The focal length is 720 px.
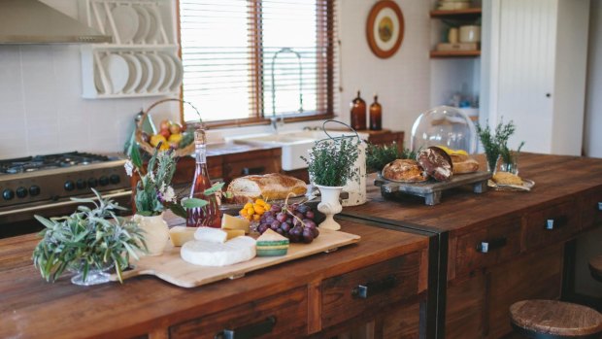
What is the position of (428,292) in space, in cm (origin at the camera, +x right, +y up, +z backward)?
(47, -45, -263)

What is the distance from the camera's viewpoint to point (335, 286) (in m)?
2.23

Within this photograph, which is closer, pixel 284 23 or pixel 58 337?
pixel 58 337

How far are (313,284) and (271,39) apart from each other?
4.51 meters

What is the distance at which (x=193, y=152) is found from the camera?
4.94 m

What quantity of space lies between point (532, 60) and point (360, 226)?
472 cm

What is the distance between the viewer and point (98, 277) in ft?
6.68

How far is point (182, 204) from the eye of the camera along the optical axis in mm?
2404

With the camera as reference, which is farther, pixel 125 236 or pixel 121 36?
pixel 121 36

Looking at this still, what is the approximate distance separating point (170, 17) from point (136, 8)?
0.87 feet

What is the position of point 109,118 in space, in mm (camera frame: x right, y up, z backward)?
(-1388, 365, -5215)

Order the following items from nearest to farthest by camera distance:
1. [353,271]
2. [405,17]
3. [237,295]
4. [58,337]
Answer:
[58,337], [237,295], [353,271], [405,17]

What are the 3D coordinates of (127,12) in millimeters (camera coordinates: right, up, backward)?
(-1225, 1112, -5094)

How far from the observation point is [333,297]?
7.32 feet

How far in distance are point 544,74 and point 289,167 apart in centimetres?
286

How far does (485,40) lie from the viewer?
23.7ft

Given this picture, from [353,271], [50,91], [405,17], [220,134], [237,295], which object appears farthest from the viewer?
[405,17]

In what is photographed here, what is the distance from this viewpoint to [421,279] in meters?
2.59

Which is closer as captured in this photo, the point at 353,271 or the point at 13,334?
the point at 13,334

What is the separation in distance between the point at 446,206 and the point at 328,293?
1074mm

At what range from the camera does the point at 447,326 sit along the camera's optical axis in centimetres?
333

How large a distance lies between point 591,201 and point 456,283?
1.22 metres

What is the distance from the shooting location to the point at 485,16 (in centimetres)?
715
